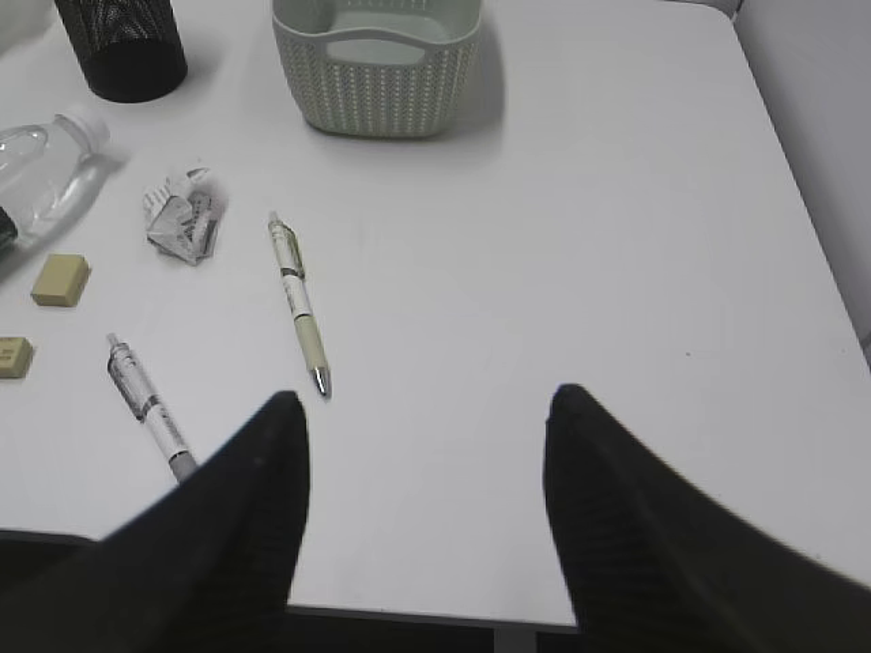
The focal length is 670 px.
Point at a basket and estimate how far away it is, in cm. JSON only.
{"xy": [373, 67], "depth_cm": 44.8}
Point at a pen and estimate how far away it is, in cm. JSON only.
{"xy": [286, 245], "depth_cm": 43.5}
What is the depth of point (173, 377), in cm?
38.3
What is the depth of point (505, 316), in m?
0.423
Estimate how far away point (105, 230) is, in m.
0.445
